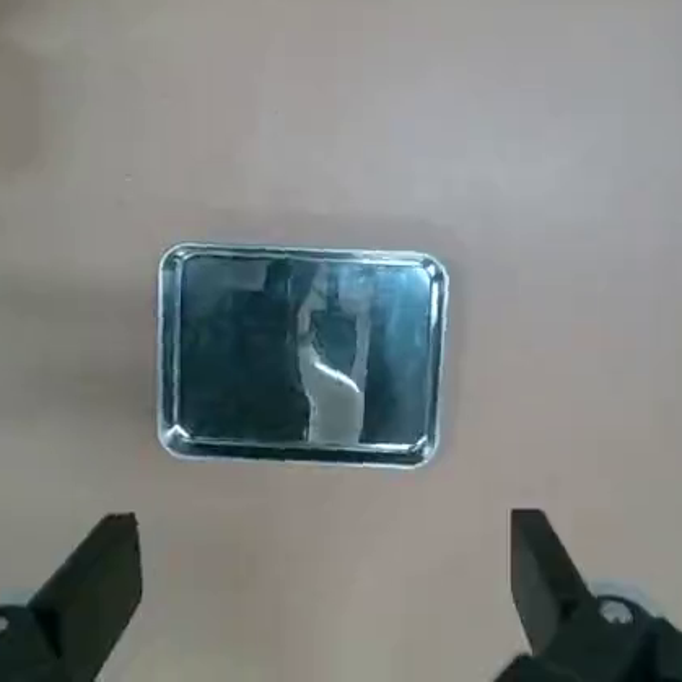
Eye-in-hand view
1. What direction, left or right, puts the gripper in line with the tray at (303,355)?
left
2. In the direction the gripper is pointing, how far off is the tray at (303,355) in cm? Roughly is fine. Just the number.
43
